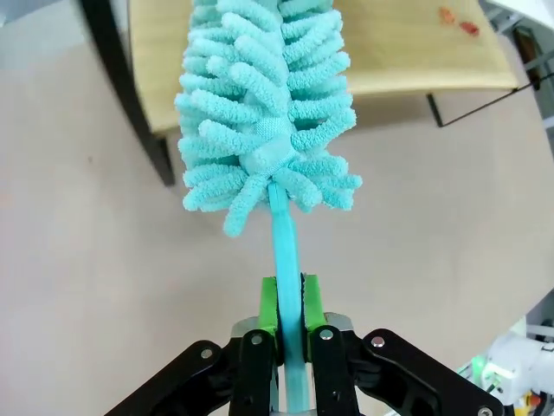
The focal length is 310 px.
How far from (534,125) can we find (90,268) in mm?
930

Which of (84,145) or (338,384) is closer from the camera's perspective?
(338,384)

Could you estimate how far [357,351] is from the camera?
10.0cm

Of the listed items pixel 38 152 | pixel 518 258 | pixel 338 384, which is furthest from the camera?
pixel 518 258

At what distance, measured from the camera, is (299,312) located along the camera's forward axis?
0.116 metres

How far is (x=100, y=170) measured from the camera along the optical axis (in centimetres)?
31.2

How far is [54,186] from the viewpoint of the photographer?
0.964 feet

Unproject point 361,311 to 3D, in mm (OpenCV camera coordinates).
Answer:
(103, 118, 392)

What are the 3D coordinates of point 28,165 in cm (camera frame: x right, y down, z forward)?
(-30.6, -6.9, 28.3)

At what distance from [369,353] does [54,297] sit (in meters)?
0.351

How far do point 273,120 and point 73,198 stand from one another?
0.297 metres

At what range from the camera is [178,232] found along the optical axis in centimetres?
33.5

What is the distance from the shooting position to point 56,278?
288mm

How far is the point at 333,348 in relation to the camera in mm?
96

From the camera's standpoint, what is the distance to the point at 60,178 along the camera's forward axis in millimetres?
296

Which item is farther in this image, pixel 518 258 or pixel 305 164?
pixel 518 258

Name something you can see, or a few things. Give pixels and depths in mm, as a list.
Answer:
- duster [263,113]: 119 mm

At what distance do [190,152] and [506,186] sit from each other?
61.4 cm
